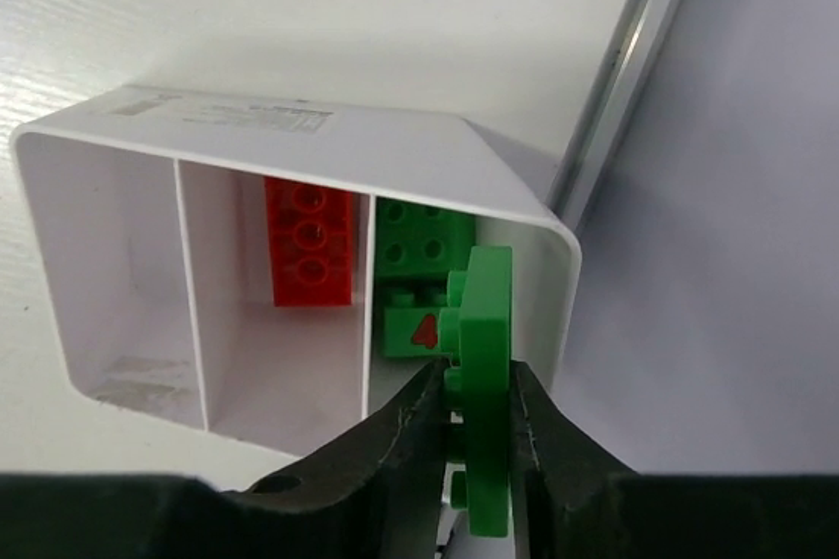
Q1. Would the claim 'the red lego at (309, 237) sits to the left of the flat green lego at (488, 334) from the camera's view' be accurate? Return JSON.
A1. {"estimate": "yes"}

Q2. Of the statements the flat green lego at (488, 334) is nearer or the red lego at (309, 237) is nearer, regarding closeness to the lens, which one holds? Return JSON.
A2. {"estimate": "the flat green lego is nearer"}

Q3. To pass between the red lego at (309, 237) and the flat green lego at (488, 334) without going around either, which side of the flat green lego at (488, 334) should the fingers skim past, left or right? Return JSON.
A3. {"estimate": "left"}

